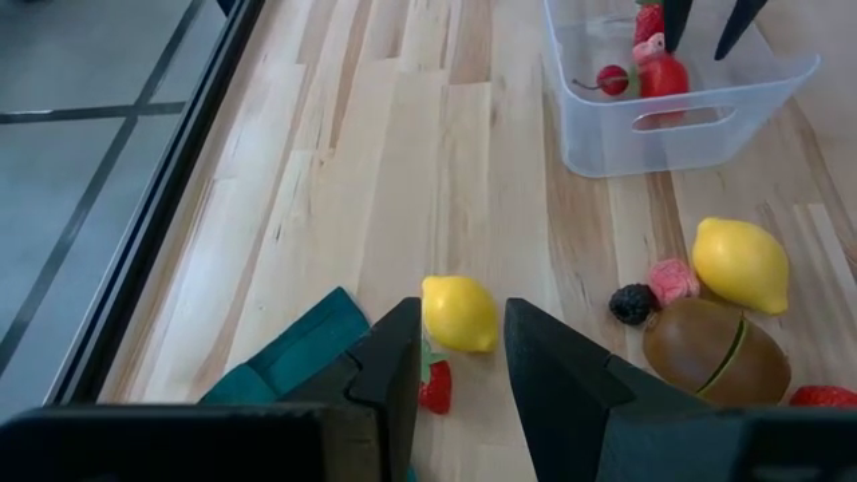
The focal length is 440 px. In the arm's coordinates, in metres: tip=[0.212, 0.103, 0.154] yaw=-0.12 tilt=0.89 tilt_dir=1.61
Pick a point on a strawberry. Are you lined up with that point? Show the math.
Strawberry: pixel (435, 386)
Where the gripper would land if lowered straight down: (508, 421)
Offset right in the picture ≈ -0.041 m
Offset up in the picture ≈ 0.019 m
Picture right, in the arm's axes = (cos(yaw), sin(yaw)) = (cos(-0.12), sin(-0.12)) = (0.993, -0.120)
Picture up, in the arm's axes = (-sin(yaw), cos(yaw)) = (0.120, 0.993)
Move = offset right * picture right + offset up * picture up = -0.041 * (0.993, -0.120) + 0.019 * (0.120, 0.993) = (-0.038, 0.024) m
New position = tip + move = (0.212, 0.103) + (-0.038, 0.024) = (0.174, 0.127) m
Length of the move = sqrt((-0.038)^2 + 0.024^2) = 0.045 m
Lined up (within 0.02 m)? 0.045 >= 0.02, so no
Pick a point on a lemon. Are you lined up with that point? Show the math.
Lemon: pixel (459, 309)
Where the gripper would land if lowered straight down: (508, 421)
Offset right in the picture ≈ -0.022 m
Offset up in the picture ≈ 0.059 m
Picture right, in the arm's axes = (cos(yaw), sin(yaw)) = (cos(-0.12), sin(-0.12)) = (0.993, -0.120)
Picture up, in the arm's axes = (-sin(yaw), cos(yaw)) = (0.120, 0.993)
Move = offset right * picture right + offset up * picture up = -0.022 * (0.993, -0.120) + 0.059 * (0.120, 0.993) = (-0.015, 0.061) m
New position = tip + move = (0.212, 0.103) + (-0.015, 0.061) = (0.197, 0.164) m
Length of the move = sqrt((-0.015)^2 + 0.061^2) = 0.063 m
Lined up (within 0.02 m)? 0.063 >= 0.02, so no
